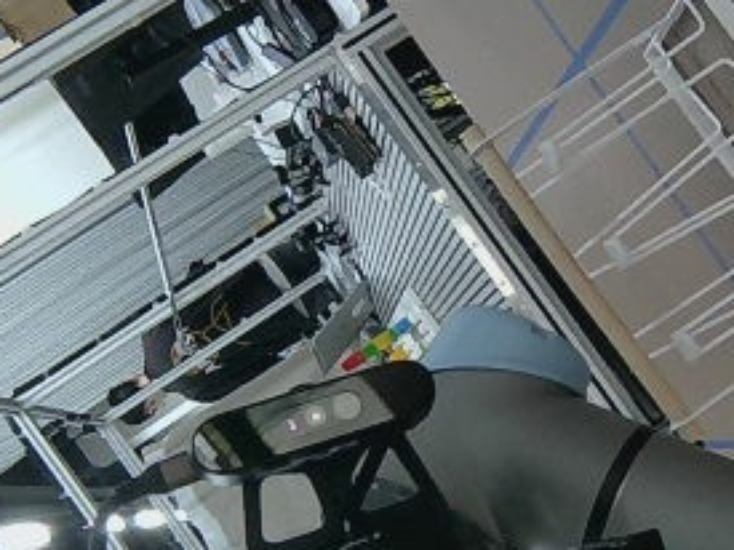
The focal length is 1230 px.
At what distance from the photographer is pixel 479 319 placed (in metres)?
0.574

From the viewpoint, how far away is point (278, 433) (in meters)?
0.420

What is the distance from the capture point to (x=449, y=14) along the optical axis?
1.289 meters

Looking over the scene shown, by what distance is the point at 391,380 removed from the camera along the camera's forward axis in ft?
1.399

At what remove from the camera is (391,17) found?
2123 mm

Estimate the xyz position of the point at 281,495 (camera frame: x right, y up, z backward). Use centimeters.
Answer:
(-3.0, -7.8, -43.6)

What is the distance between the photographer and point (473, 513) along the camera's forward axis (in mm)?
528

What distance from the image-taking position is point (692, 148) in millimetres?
941

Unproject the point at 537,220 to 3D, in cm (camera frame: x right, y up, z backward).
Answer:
(11.0, 3.5, -79.1)

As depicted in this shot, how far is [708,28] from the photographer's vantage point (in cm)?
80.1

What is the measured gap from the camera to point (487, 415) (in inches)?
21.11

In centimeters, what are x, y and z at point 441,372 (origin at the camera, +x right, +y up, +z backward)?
(3.4, -4.5, -56.2)

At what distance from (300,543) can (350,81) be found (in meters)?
1.740
